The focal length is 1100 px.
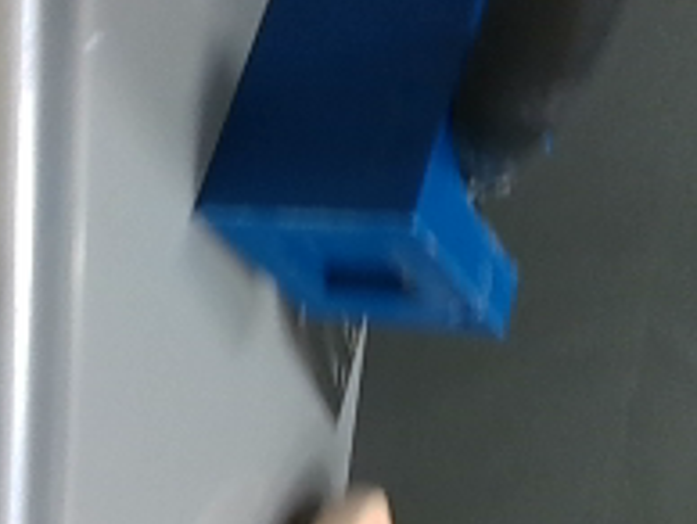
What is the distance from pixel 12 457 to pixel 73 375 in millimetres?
13

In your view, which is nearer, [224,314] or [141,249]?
[141,249]

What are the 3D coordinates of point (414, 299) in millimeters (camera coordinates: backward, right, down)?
(-182, 11, 6)

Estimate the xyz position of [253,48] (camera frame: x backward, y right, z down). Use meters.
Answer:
(-0.185, -0.016, -0.036)

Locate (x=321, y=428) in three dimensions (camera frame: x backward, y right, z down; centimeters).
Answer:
(-28.4, -0.7, 4.3)

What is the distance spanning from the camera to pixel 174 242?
170 millimetres

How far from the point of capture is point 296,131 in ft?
0.562

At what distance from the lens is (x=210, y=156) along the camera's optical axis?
0.176 meters

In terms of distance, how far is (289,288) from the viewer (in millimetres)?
196

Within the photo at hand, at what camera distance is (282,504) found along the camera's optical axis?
25.9 centimetres

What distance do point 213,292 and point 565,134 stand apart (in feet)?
0.903

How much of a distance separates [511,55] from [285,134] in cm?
4.8

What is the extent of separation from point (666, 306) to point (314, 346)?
0.219 metres

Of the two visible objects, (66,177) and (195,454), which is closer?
(66,177)

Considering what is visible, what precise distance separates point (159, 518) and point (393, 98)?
8.1 cm

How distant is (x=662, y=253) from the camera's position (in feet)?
1.423

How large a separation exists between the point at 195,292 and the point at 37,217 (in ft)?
0.164

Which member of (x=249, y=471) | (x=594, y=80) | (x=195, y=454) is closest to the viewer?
(x=195, y=454)

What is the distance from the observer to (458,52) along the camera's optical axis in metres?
0.165

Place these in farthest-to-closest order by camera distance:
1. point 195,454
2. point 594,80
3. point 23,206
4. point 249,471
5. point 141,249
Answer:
point 594,80
point 249,471
point 195,454
point 141,249
point 23,206

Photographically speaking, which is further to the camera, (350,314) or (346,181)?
(350,314)

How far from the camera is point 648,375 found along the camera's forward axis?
0.444m

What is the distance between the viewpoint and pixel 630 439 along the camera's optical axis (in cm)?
45.2
